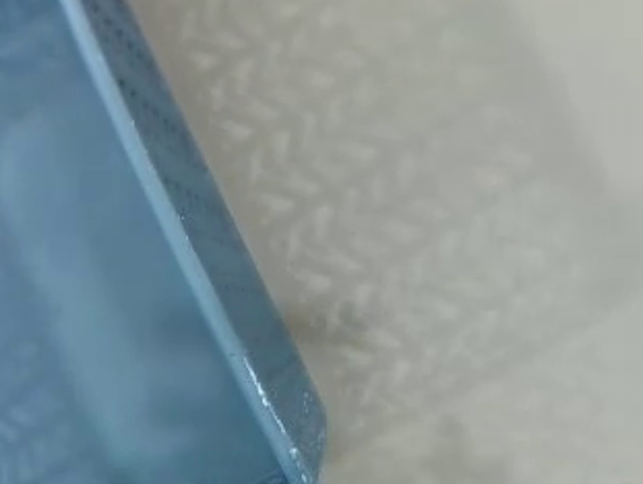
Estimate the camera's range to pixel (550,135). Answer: ~11.6in
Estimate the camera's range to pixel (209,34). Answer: ~12.3in
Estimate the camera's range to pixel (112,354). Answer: ~12.0in
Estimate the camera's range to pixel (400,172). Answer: ~11.8in
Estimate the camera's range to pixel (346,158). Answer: ~12.0in
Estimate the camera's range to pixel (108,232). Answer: ~12.1in
